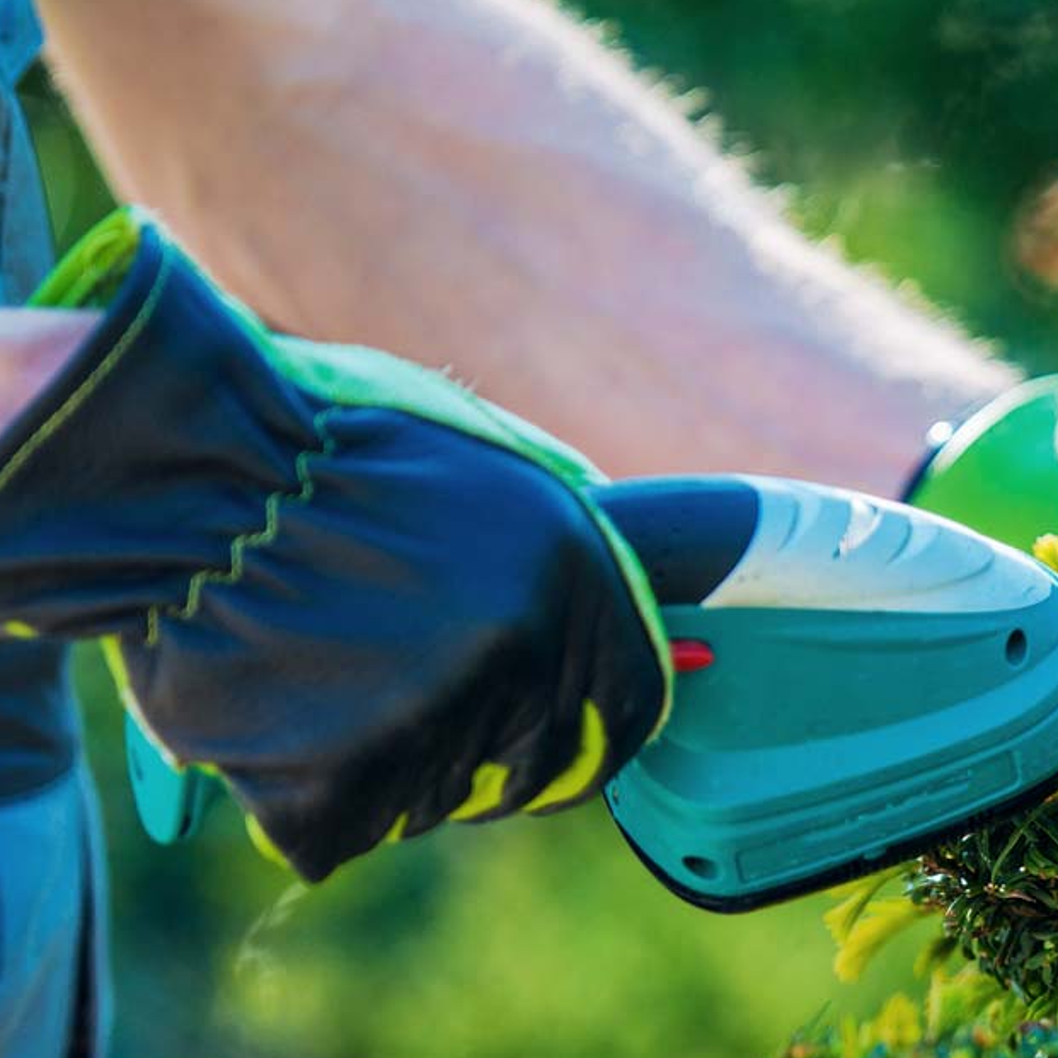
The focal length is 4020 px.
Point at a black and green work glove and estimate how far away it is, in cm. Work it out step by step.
Position in the image: (305, 564)
Edges: (19, 418), (644, 743)
Size in pixels = √((644 − 19)² + (743 − 418)²) = 704 px
Actual size ≈ 13.8 cm
Depth = focal length × actual size / size in pixels = 4020 × 13.8 / 704 = 78.8 cm
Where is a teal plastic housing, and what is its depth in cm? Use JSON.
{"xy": [852, 738], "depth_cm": 83.8}
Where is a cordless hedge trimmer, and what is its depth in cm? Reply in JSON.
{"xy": [1029, 660], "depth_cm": 83.8}
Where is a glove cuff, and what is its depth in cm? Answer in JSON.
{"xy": [116, 460], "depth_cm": 78.2}
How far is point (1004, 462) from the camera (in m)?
0.972
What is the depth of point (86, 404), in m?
0.778
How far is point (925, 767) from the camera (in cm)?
83.7
